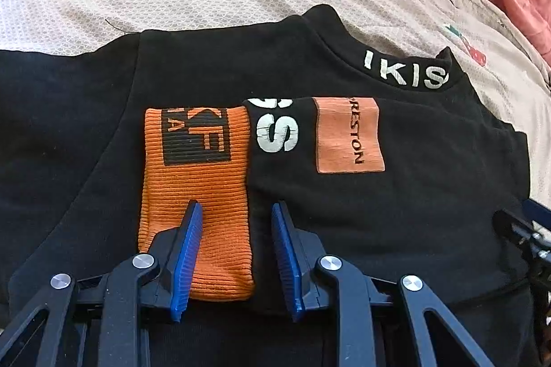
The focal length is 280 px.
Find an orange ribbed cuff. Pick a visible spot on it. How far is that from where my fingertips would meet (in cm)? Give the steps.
Where the fingertips would meet: at (234, 217), depth ≈ 13.1 cm
Orange ribbed cuff: at (197, 182), depth ≈ 11.4 cm
Ahead = object depth − fingertip depth = 11.4 − 13.1 = -1.7 cm
Right of the fingertips ≈ -1.5 cm
Down from the fingertips ≈ -2.0 cm
Straight-line distance = √(ahead² + right² + down²) = √((-1.7)² + (-1.5)² + (-2.0)²) = 3.0 cm
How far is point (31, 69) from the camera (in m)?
0.112
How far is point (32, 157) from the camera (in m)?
0.102
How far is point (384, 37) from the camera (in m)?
0.193
